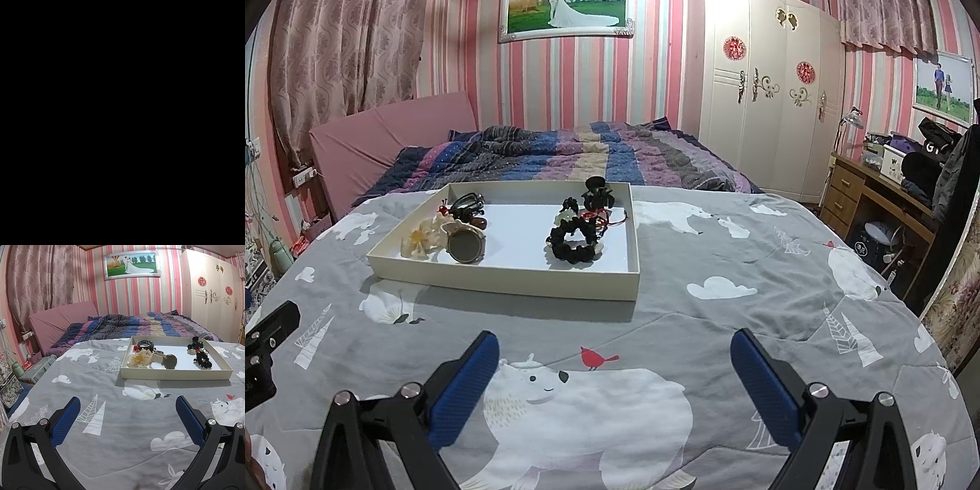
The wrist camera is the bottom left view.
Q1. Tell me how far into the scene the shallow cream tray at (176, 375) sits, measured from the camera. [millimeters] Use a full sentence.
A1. From where the picture was taken, the shallow cream tray at (176, 375) is about 267 millimeters away.

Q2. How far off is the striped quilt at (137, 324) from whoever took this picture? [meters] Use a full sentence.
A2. The striped quilt at (137, 324) appears at a camera distance of 1.597 meters.

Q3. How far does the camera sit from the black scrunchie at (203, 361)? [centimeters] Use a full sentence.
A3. The black scrunchie at (203, 361) has a depth from the camera of 32.1 centimeters.

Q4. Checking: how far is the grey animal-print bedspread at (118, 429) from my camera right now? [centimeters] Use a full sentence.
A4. Seen from the camera, the grey animal-print bedspread at (118, 429) lies at a depth of 18.8 centimeters.

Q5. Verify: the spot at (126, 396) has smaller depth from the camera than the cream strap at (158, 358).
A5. Yep.

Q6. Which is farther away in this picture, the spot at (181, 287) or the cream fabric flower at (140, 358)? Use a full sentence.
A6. Of the spot at (181, 287) and the cream fabric flower at (140, 358), the one farther from the camera is the spot at (181, 287).

